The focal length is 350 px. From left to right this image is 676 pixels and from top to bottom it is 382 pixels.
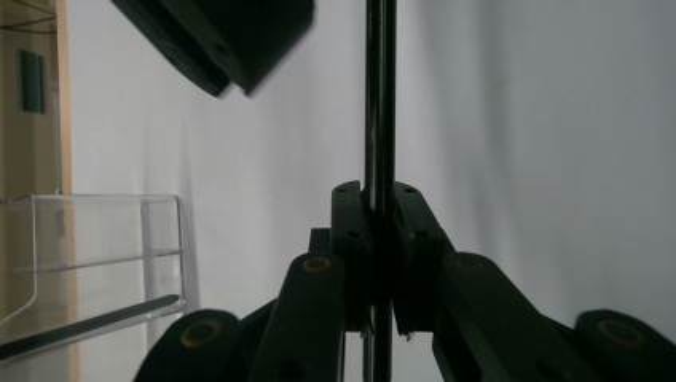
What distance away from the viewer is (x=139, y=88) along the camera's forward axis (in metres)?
0.29

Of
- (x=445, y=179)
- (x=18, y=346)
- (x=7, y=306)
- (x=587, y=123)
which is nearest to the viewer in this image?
(x=587, y=123)

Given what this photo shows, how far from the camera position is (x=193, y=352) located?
51 mm

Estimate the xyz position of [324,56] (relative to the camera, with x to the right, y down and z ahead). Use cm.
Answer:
(-0.8, -7.2, 18.4)

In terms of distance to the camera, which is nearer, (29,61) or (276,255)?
(276,255)

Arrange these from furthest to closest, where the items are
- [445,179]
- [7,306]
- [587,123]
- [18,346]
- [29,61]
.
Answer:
1. [29,61]
2. [7,306]
3. [18,346]
4. [445,179]
5. [587,123]

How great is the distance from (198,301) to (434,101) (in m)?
0.21

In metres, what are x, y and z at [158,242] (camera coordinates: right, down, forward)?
(-0.126, 0.036, 0.241)

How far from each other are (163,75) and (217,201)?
121 mm

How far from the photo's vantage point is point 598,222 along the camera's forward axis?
0.385ft

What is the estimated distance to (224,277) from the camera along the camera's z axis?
0.23 meters

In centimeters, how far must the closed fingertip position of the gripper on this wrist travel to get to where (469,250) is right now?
5.5

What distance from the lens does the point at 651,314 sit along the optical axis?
0.360 ft

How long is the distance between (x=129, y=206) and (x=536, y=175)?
236 mm

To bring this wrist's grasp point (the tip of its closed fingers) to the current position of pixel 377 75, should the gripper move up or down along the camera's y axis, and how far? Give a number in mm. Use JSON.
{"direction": "up", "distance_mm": 34}

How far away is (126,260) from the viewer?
0.22 m

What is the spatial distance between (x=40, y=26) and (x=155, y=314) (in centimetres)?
156.0

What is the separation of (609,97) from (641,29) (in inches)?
0.87

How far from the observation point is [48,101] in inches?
48.87

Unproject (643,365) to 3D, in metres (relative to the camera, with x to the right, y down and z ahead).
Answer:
(0.043, 0.024, 0.048)

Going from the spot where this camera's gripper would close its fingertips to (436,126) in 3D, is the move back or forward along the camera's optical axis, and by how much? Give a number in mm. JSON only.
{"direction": "forward", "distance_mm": 36}

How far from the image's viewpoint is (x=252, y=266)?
0.21m

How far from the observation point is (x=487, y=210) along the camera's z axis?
5.42 inches

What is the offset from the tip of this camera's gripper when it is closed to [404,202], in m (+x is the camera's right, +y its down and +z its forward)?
(0.007, -0.004, -0.026)

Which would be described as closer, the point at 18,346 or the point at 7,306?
the point at 18,346

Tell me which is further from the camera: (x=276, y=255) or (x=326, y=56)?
(x=276, y=255)

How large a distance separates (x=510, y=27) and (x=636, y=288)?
0.334 ft
